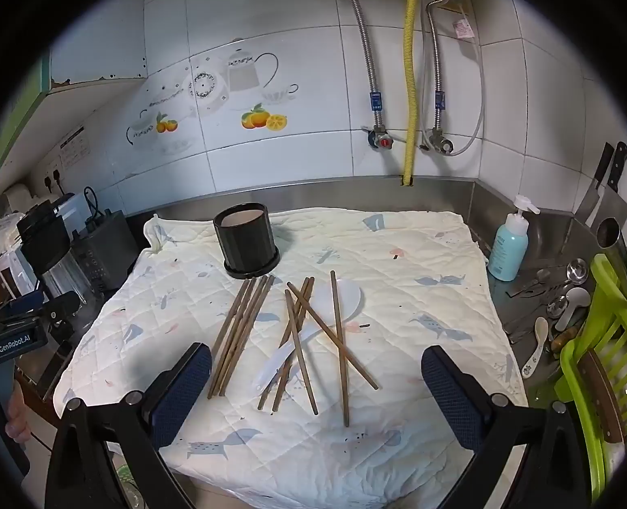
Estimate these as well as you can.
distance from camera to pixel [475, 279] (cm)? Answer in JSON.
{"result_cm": 35.9}
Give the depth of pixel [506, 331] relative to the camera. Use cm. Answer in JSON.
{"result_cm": 28.5}
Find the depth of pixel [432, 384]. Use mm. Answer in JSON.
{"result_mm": 86}
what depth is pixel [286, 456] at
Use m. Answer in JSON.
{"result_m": 0.191}
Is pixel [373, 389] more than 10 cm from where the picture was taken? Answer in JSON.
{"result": true}
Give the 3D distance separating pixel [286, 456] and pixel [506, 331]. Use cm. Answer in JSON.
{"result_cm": 35.2}
